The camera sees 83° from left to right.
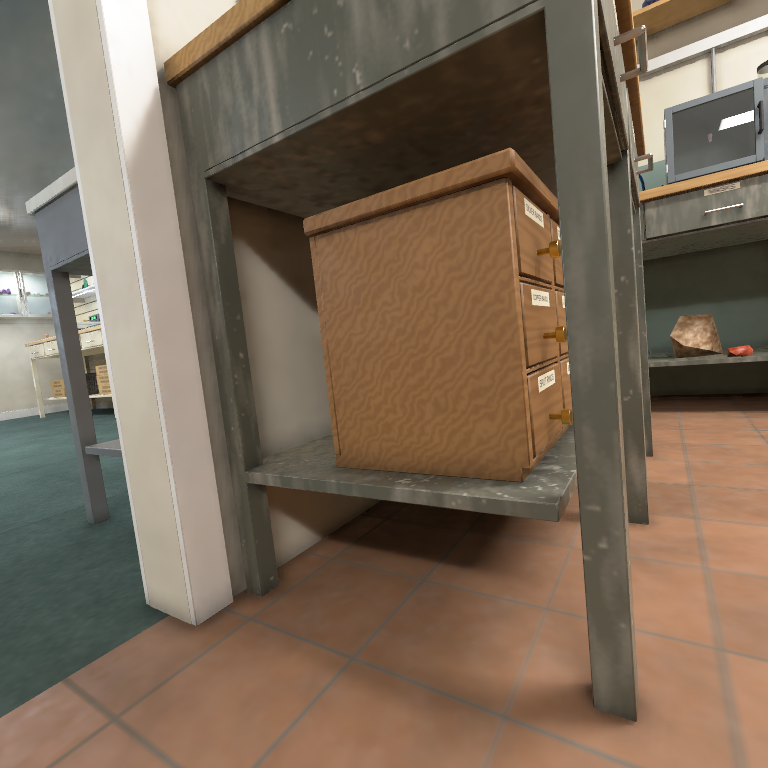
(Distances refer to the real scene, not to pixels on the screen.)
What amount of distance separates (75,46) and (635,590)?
3.809 ft

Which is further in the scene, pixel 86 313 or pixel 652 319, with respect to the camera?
pixel 86 313

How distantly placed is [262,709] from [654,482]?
0.985 meters

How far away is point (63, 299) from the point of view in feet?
3.751

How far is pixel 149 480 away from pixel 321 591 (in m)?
0.336

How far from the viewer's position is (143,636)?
0.656 metres

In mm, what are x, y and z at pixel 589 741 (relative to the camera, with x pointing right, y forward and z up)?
(199, 415, -346)

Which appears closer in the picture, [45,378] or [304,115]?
[304,115]

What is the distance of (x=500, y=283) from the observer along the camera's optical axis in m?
0.499

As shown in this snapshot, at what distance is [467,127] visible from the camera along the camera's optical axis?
59.7 cm

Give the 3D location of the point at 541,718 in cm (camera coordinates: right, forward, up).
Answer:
(16.4, 44.6, -34.8)

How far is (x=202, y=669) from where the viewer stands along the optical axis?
57.1 cm

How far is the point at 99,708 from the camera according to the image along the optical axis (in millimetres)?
523

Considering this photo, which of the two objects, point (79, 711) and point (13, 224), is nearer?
point (79, 711)

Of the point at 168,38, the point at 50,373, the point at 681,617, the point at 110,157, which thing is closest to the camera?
the point at 681,617

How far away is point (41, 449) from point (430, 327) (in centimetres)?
303.5

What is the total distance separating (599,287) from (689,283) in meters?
2.155

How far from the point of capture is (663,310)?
7.059 feet

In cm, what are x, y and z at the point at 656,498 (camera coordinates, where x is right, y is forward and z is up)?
(60.8, 95.6, -25.5)

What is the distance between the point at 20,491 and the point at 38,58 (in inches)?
88.88

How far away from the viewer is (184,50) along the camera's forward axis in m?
0.642

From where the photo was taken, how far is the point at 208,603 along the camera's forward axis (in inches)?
26.94

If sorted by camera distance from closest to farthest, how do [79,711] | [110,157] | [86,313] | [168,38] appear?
[79,711] < [110,157] < [168,38] < [86,313]
